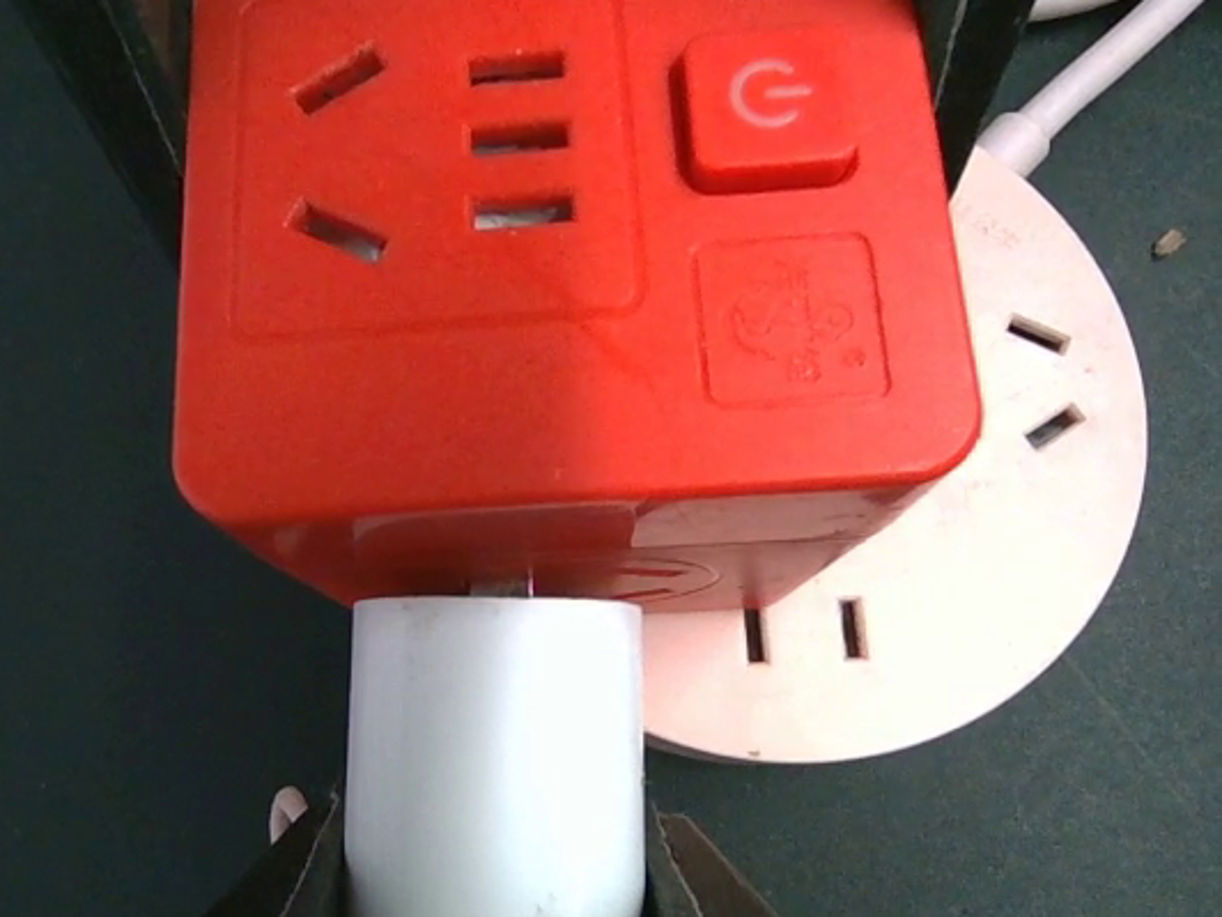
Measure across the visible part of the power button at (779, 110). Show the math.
Actual size ~ 1.1 cm
Edges: (688, 116), (842, 106)
Size in the image = sqrt((842 - 688)**2 + (116 - 106)**2) = 154 px
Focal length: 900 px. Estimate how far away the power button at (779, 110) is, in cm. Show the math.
Depth = focal length * actual size / size in the image = 900 * 1.1 / 154 = 6.4 cm
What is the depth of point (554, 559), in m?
0.080
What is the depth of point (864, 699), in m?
0.122
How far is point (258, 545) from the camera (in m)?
0.071
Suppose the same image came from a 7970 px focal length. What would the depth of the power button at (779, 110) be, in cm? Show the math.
Depth = focal length * actual size / size in the image = 7970 * 1.1 / 154 = 56.9 cm
